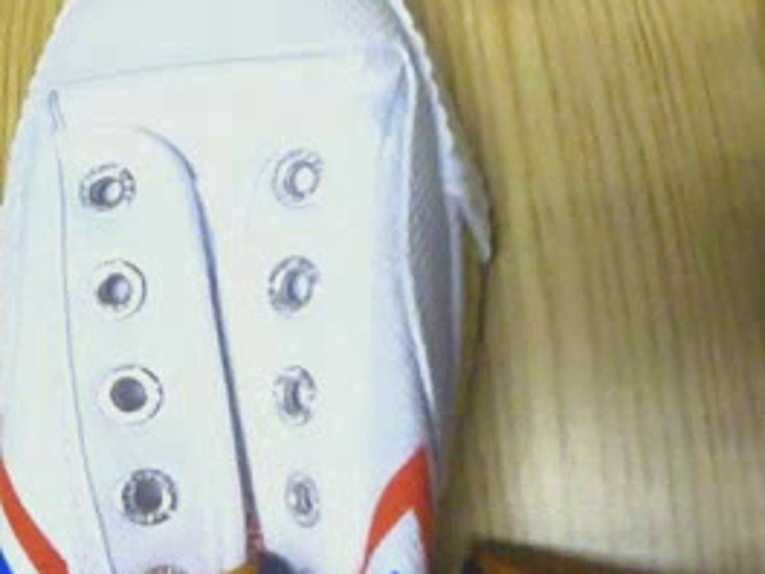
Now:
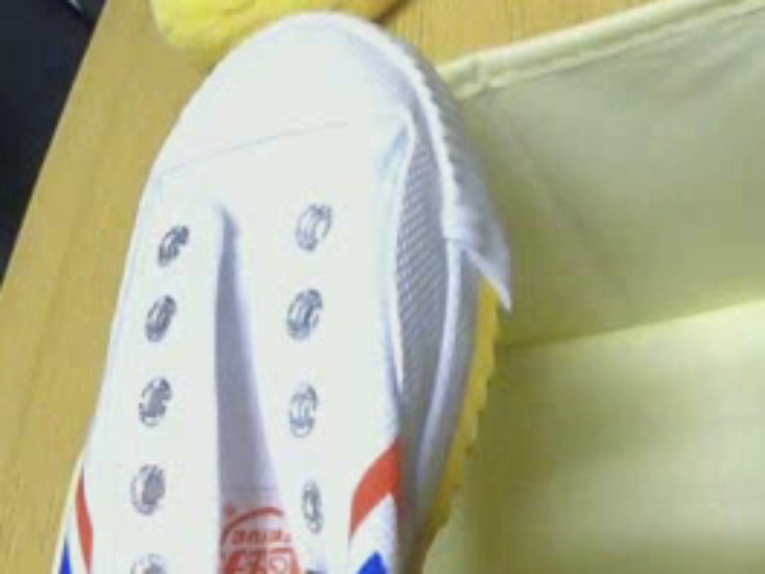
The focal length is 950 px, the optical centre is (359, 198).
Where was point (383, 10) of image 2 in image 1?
out of view
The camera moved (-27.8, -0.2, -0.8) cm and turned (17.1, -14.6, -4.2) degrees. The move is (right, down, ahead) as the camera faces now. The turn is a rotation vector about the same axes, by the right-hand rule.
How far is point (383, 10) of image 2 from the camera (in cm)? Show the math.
In image 1: out of view, so can't triangulate
Depth ≈ 51.9 cm
